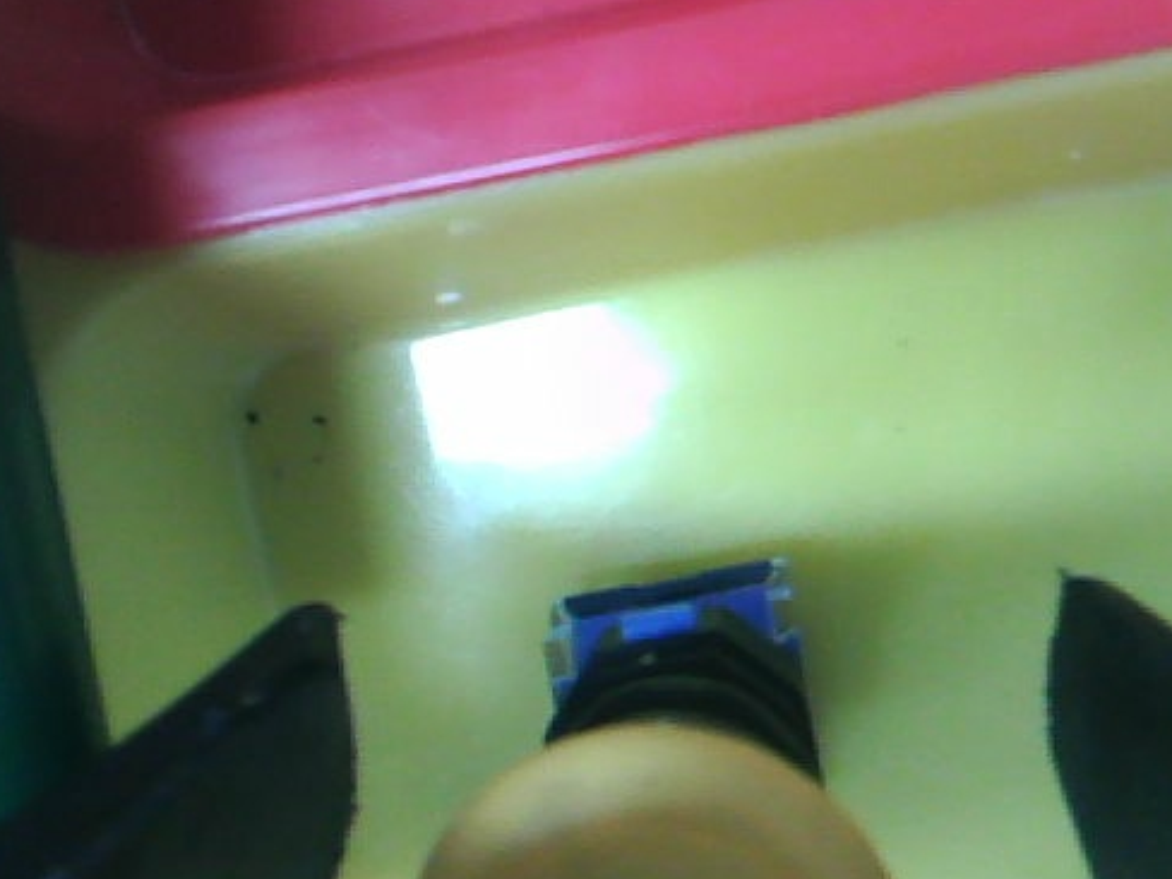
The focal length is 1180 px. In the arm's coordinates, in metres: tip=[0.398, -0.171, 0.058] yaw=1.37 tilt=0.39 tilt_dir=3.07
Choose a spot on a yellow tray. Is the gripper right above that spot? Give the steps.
Yellow tray: at (1120, 318)
Where the gripper would land: (719, 686)
Error right in the picture ≈ 0.052 m
Error up in the picture ≈ 0.038 m
Picture right, in the arm's axes = (cos(yaw), sin(yaw)) = (cos(1.37), sin(1.37)) = (0.199, 0.980)
Picture up, in the arm's axes = (-sin(yaw), cos(yaw)) = (-0.980, 0.199)
Move = error right × picture right + error up × picture up = 0.052 × (0.199, 0.980) + 0.038 × (-0.980, 0.199) = (-0.027, 0.059) m
Target = tip + move = (0.398, -0.171) + (-0.027, 0.059) = (0.371, -0.112) m
Length of the move = √((-0.027)² + 0.059²) = 0.065 m
Lined up (within 0.02 m)? 0.065 ≥ 0.02, so no
